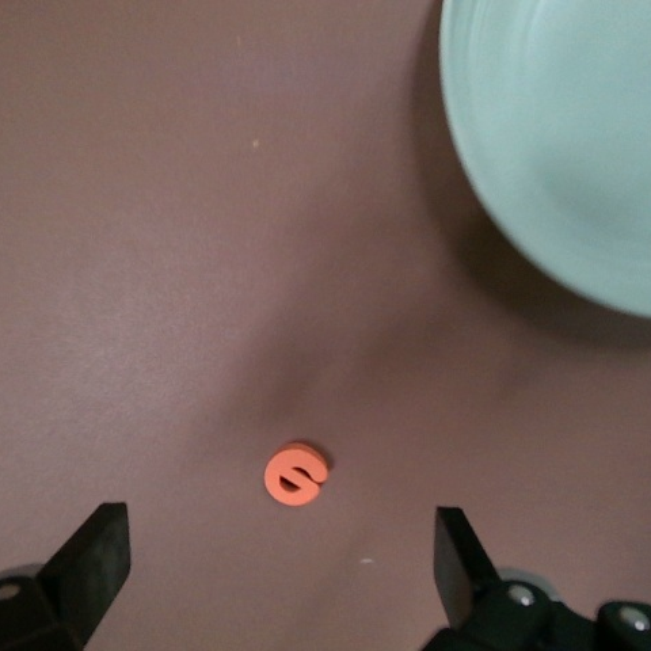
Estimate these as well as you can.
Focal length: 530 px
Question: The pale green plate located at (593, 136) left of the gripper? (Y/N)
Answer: N.

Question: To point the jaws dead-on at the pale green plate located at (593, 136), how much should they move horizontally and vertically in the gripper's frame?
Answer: Right 120 mm, then up 130 mm.

